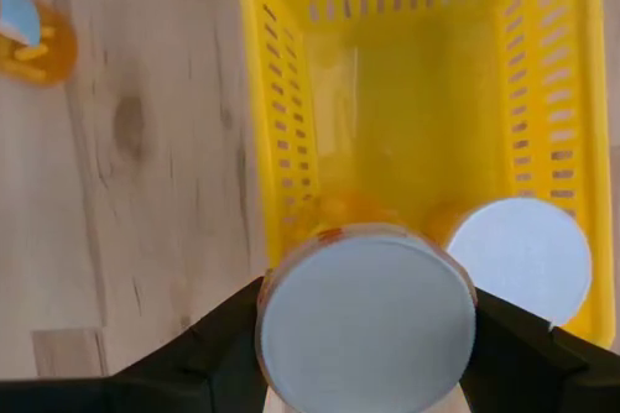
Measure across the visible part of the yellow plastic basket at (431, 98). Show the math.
Real size ≈ 11.3 cm
Edges: (260, 173), (608, 173)
Size in the image = 608 - 260 = 348 px
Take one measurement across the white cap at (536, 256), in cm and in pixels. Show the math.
Real size ≈ 4.3 cm
Edges: (464, 221), (590, 283)
Size in the image = √((590 - 464)² + (283 - 221)²) = 140 px
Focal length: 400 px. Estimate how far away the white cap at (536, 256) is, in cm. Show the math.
Depth = focal length · real size / size in the image = 400 · 4.3 / 140 = 12.3 cm
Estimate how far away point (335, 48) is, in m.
0.186
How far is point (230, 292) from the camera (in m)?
0.202
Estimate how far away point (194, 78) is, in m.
0.194
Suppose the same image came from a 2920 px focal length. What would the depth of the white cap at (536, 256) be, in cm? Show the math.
Depth = focal length · real size / size in the image = 2920 · 4.3 / 140 = 89.7 cm
